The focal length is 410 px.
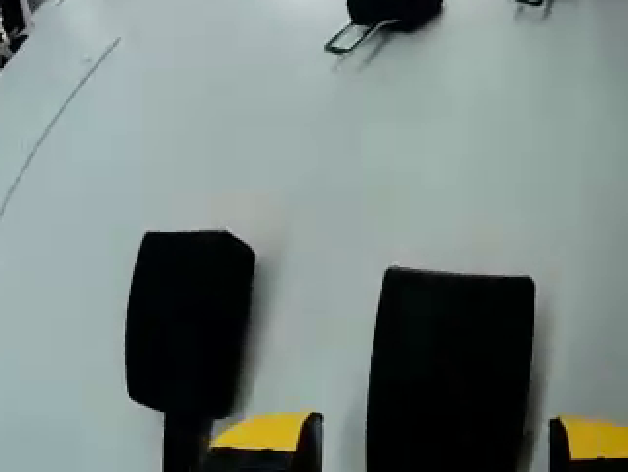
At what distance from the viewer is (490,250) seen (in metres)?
0.149

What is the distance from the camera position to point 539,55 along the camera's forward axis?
0.612 feet

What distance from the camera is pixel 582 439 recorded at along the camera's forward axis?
7.5 centimetres

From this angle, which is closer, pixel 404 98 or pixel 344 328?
pixel 344 328

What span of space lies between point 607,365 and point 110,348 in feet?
0.738

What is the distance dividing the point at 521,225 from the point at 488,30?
5.30 inches

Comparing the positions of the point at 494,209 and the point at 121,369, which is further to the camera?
the point at 121,369

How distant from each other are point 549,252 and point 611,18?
18.0cm

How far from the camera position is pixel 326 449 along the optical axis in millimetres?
137

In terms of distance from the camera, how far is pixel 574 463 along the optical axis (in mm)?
68

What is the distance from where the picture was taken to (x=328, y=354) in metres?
0.154

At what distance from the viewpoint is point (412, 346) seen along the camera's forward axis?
0.115 m

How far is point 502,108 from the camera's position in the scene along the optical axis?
17.8cm

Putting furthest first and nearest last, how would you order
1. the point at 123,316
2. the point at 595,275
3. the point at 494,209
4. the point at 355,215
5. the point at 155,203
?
the point at 155,203 > the point at 123,316 > the point at 355,215 > the point at 494,209 > the point at 595,275

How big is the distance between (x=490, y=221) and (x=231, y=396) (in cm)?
12.6

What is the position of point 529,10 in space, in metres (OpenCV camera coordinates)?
(0.128, -0.145, 0.207)

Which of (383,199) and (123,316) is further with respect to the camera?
(123,316)

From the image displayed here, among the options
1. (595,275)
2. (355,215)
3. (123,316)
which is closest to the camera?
(595,275)

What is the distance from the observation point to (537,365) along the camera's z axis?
124 mm

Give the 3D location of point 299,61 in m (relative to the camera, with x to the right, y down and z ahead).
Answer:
(-0.014, -0.107, 0.243)

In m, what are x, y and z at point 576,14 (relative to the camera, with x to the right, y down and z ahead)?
(0.156, -0.143, 0.195)

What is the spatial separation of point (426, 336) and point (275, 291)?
0.076 m

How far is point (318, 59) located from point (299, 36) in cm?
3.7
